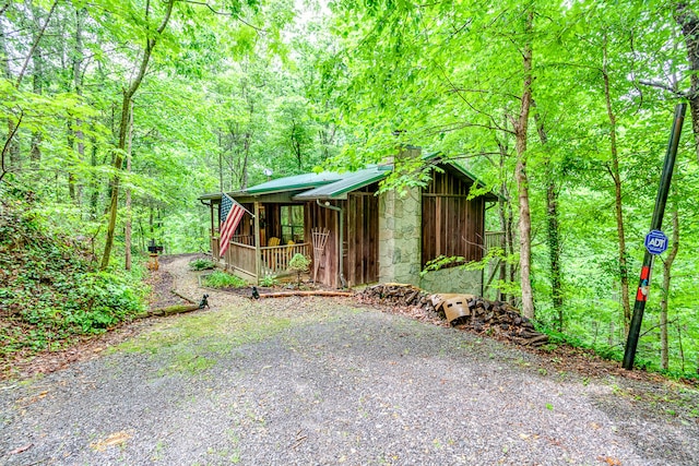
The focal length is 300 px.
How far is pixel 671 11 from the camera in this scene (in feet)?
10.8

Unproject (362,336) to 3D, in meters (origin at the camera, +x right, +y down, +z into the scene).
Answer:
(0.19, 1.60, 4.57)

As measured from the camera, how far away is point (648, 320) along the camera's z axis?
29.9 feet

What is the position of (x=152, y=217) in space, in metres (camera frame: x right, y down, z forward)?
(-11.20, -0.87, 16.86)

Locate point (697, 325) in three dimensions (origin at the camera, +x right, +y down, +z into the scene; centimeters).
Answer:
(891, 238, 760)

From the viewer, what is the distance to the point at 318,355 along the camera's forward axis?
393cm

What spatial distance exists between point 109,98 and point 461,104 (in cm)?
918

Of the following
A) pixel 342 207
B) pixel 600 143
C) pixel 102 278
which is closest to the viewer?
pixel 600 143

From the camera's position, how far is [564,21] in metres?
3.39

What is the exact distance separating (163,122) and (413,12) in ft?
29.2

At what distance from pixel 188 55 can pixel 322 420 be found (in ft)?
27.2

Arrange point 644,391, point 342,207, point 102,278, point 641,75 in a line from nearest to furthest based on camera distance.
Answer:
point 644,391 → point 641,75 → point 102,278 → point 342,207

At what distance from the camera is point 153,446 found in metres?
2.29

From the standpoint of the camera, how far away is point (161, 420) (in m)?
2.60

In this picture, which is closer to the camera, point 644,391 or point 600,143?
point 644,391

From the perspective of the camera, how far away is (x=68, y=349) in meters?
3.97

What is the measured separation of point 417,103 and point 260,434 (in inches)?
177

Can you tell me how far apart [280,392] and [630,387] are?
3.69 m

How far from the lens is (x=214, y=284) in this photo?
27.3 feet

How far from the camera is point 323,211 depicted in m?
8.66

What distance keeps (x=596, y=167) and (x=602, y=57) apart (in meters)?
1.62

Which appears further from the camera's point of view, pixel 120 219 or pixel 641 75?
pixel 120 219
